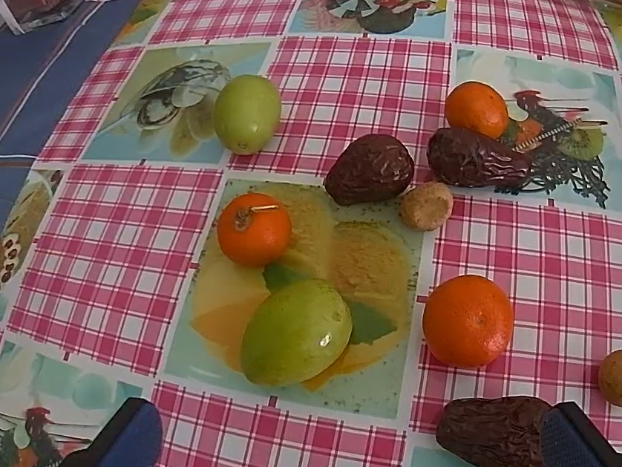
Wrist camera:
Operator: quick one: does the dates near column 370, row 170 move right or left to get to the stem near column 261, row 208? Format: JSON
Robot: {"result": "left"}
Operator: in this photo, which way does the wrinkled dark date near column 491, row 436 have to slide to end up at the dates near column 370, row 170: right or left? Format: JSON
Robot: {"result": "left"}
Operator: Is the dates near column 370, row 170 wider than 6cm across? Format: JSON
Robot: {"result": false}
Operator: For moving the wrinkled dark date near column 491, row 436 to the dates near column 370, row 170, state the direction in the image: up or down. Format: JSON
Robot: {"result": "up"}
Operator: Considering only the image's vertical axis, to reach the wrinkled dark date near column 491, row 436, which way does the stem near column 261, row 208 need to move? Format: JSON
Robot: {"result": "down"}
